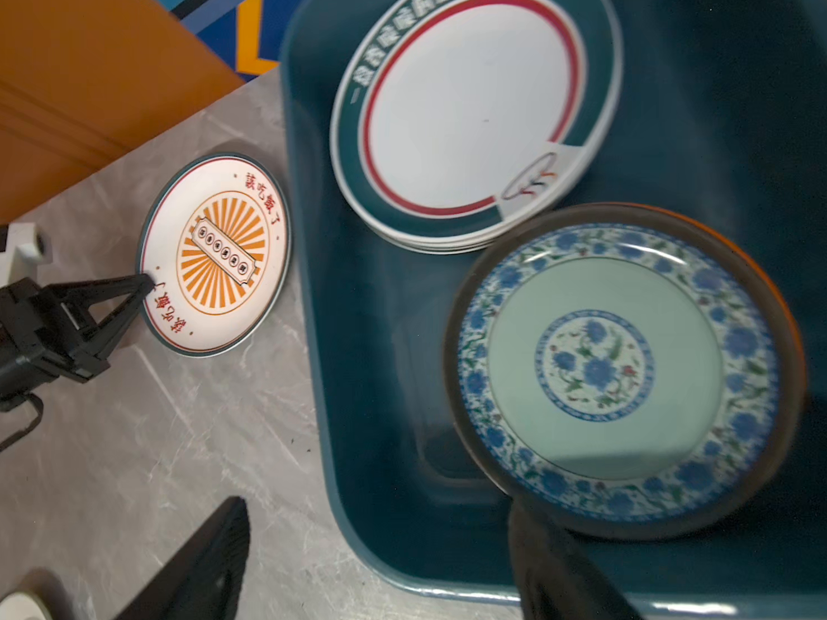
To keep a napkin apart from the teal patterned plate @ (623,358), which side of the photo, left or right, should it be placed on?
Answer:
left
If this photo were flipped vertically, which side would the teal patterned plate @ (623,358) be on, right or left?
Answer:
right
